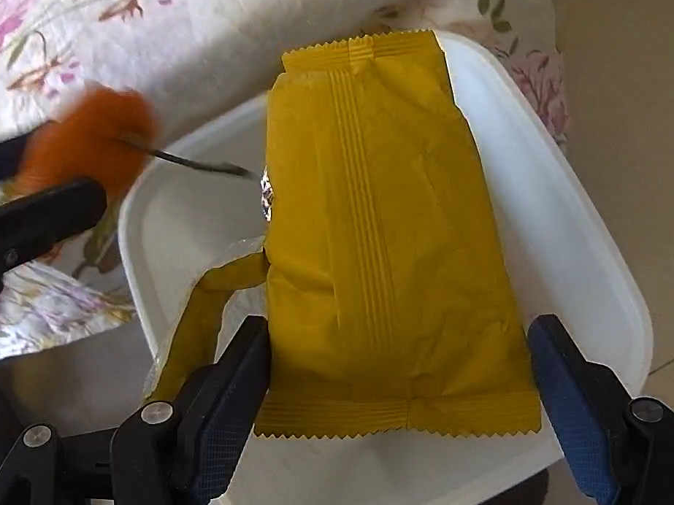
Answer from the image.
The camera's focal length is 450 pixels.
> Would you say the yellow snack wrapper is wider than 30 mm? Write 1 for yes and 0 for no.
1
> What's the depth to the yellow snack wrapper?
Roughly 100 mm from the viewpoint.
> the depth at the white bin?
Somewhere near 206 mm.
